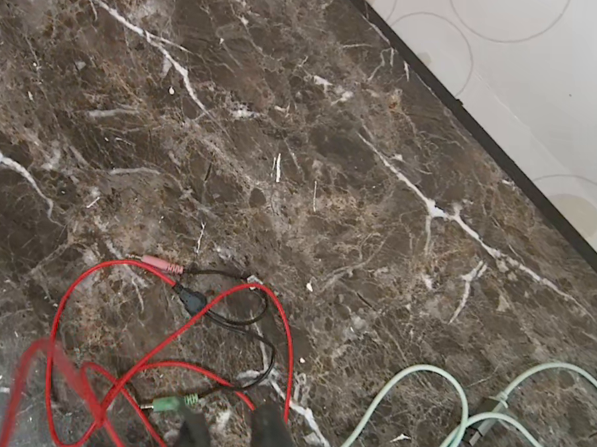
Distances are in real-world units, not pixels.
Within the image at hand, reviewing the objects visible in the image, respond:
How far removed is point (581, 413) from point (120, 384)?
16.43 inches

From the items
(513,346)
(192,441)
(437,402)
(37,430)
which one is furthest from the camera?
(513,346)

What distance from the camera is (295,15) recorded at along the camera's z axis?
44.9 cm

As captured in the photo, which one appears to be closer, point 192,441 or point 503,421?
point 192,441

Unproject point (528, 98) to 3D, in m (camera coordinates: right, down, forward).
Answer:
(0.226, -0.121, 0.481)

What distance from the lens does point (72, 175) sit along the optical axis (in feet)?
1.135

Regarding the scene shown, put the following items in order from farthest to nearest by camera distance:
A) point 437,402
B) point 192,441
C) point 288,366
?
point 437,402, point 288,366, point 192,441

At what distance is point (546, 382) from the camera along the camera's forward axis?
0.468 m

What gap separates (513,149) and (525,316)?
169mm

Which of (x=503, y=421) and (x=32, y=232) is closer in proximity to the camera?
(x=32, y=232)

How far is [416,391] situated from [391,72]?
28.9 cm

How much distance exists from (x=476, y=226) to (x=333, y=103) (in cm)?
18.1

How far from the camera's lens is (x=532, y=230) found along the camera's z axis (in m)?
0.498

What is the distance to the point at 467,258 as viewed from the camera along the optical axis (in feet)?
1.523

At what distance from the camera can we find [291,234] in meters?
0.405

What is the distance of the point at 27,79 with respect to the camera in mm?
345

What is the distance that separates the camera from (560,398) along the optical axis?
0.470 m

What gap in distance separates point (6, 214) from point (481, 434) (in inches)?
16.70

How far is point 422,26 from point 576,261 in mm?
277

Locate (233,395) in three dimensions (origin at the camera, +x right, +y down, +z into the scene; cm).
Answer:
(-5.5, 12.6, 36.5)

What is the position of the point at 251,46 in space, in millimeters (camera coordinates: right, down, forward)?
(-48, -165, 425)

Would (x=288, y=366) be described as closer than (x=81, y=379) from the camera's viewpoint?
No

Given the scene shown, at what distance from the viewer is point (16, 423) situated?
0.306 meters
